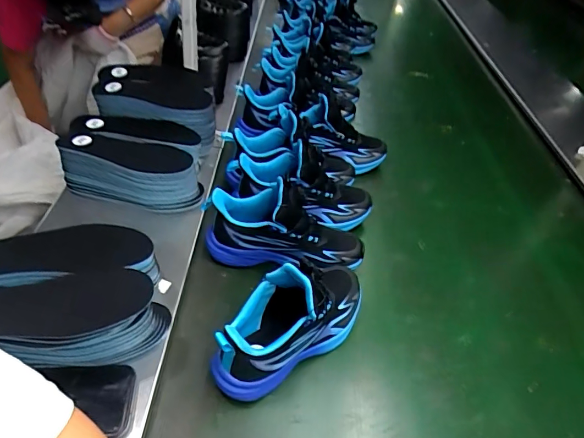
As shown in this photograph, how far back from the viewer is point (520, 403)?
53.8 cm

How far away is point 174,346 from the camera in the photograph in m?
0.547

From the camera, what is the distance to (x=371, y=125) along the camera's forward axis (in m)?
1.016

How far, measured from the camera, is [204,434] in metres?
0.468

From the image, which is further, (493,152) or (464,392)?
(493,152)

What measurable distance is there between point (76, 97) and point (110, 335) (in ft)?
3.112

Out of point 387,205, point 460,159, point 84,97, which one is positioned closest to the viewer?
point 387,205

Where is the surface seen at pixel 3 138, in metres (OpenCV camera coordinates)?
(-0.823, -0.228, 1.187)

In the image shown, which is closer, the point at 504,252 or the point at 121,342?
the point at 121,342

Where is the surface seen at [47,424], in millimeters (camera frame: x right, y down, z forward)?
(-152, 127, 258)

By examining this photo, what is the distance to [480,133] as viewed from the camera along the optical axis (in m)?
1.039

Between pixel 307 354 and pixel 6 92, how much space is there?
1.158 m

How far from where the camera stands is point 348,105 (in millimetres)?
997

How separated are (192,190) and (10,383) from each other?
45.4 cm

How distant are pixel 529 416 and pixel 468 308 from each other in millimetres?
164

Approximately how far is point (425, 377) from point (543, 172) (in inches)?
27.42

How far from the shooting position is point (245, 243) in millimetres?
614

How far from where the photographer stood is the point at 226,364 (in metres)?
0.476

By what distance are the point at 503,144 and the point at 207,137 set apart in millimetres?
737

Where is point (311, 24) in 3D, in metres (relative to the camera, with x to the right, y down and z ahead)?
(0.051, -0.507, 1.086)

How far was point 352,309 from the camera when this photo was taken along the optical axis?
1.882ft

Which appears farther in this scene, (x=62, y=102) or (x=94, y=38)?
(x=62, y=102)

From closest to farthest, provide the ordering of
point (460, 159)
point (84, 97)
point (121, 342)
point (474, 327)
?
1. point (121, 342)
2. point (474, 327)
3. point (460, 159)
4. point (84, 97)
